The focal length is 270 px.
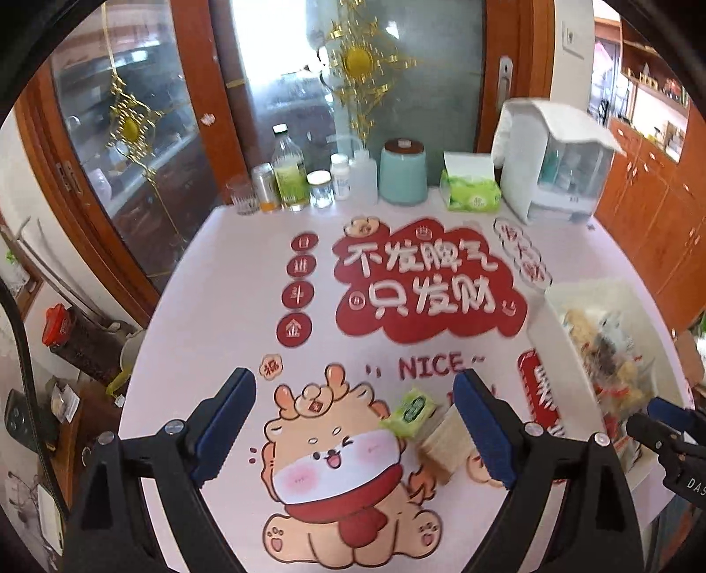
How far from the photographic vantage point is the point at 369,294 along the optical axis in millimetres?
429

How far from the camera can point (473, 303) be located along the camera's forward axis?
15.86 inches

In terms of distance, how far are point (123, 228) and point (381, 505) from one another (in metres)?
1.115

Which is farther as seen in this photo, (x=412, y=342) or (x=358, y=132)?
(x=358, y=132)

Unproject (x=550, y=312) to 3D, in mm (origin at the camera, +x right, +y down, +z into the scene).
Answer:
(264, 19, 288)

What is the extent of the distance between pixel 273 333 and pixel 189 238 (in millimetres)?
650

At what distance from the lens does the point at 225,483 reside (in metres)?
0.256

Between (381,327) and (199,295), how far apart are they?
13.49 inches

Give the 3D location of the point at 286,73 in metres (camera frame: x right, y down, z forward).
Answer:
(-0.141, -0.491, 0.428)

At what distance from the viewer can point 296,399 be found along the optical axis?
1.080 feet

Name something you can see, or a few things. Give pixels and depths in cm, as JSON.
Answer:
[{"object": "tan wafer pack", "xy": [441, 441], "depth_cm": 26.9}, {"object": "small green packet", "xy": [411, 408], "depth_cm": 29.7}, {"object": "tabletop", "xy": [230, 273], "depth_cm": 48.7}]

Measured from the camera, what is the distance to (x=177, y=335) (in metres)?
0.403

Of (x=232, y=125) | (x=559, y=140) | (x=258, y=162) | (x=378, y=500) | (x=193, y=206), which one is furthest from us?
(x=193, y=206)

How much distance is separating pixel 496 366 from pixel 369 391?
181 millimetres

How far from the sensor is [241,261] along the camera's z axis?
50.7 cm

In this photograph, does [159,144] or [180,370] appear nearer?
[180,370]

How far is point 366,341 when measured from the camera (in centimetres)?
37.7

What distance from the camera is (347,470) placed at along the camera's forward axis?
269mm
